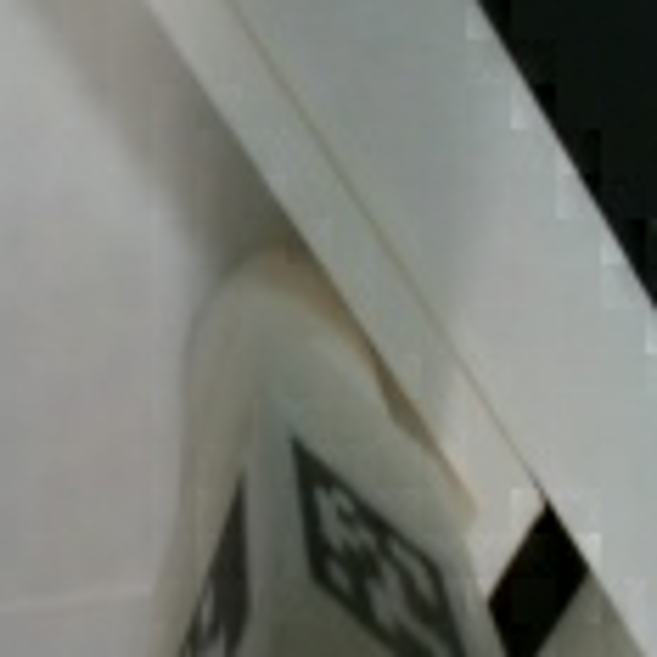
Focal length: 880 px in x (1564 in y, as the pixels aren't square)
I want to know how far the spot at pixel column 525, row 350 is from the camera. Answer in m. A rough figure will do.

0.13 m

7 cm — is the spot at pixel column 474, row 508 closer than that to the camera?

no

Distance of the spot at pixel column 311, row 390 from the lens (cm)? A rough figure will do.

12 cm

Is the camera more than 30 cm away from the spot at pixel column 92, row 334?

no

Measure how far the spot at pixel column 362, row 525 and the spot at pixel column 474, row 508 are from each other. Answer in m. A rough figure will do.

0.04 m

